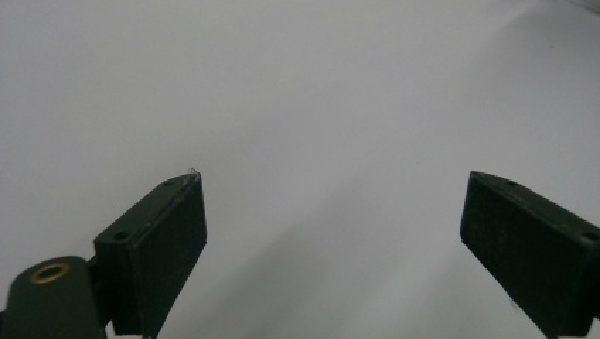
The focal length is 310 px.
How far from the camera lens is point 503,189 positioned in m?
0.08

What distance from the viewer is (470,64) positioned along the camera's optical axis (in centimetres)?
24.4

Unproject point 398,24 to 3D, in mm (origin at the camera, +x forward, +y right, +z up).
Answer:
(273, 87, 130)

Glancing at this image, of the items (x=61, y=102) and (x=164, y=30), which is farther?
(x=164, y=30)

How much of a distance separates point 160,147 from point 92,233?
0.06 metres

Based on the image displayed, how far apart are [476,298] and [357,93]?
0.14 metres

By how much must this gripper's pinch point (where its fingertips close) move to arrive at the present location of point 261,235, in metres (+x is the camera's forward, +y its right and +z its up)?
(0.036, -0.029, -0.024)

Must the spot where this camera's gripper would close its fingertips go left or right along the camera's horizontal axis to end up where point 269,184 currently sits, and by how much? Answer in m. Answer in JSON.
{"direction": "left", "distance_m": 0.026}

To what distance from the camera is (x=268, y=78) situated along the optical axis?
218mm

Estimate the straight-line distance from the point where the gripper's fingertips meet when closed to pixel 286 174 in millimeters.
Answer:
60

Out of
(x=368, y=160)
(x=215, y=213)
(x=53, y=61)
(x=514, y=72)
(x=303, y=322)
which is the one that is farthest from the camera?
(x=514, y=72)

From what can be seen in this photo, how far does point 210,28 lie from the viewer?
250 mm

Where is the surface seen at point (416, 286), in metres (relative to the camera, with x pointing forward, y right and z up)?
(0.139, 0.053, -0.053)

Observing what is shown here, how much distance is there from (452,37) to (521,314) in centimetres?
22.5

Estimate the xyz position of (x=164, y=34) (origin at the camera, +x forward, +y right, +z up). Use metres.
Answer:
(0.242, -0.107, 0.107)

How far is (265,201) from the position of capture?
16.0 cm

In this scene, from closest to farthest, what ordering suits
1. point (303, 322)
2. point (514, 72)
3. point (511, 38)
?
point (303, 322), point (514, 72), point (511, 38)

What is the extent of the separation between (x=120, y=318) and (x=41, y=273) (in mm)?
18

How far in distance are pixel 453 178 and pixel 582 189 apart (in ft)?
0.25

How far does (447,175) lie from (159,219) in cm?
15.9

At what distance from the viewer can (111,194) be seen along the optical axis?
6.17 inches

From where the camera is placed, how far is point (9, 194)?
0.15 m

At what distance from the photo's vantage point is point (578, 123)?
0.688 feet

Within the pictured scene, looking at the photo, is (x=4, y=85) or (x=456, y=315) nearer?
(x=456, y=315)

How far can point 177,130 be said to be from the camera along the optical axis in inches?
7.27

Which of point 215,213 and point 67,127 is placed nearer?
point 215,213

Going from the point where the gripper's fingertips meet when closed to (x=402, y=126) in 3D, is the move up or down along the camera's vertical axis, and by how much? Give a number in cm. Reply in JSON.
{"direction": "up", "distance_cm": 3.5}
